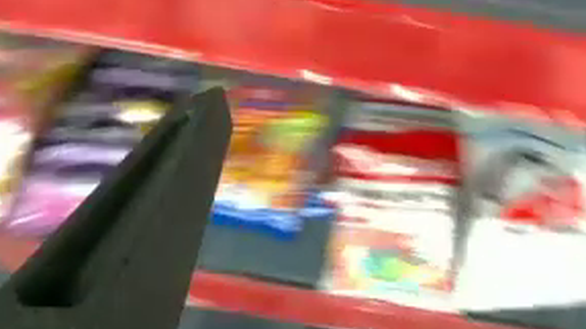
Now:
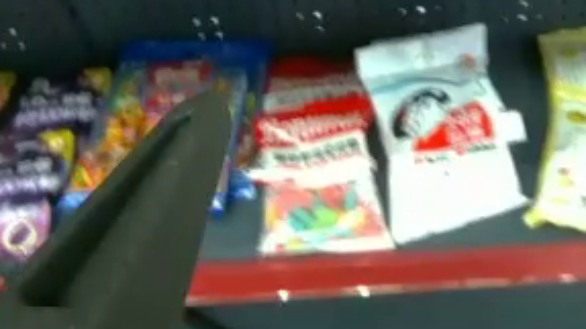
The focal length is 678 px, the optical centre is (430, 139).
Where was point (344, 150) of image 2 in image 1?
[425, 198]
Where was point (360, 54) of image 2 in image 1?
hidden
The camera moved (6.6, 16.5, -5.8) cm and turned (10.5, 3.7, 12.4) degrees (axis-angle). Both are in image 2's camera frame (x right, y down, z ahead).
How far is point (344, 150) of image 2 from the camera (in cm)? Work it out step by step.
Match in image 1: (425, 198)
Lens distortion: small
Corrected for the turn = (425, 198) rotated by (-10.5, -3.7, -12.4) degrees = (407, 330)
Parallax in y = 330 - 150 = 180 px
Pixels from centre = 330 - 139 = 191 px
Depth = (focal length * move down - pixels from centre * move ahead) / parallax = (678 * 16.5 - 191 * (-5.8)) / 180 = (11187 - (-1107.8)) / 180 = 12294.8 / 180 = 68.3 cm
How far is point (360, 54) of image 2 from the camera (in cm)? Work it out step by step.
Match in image 1: hidden, so can't triangulate
Estimated depth ≈ 72.7 cm
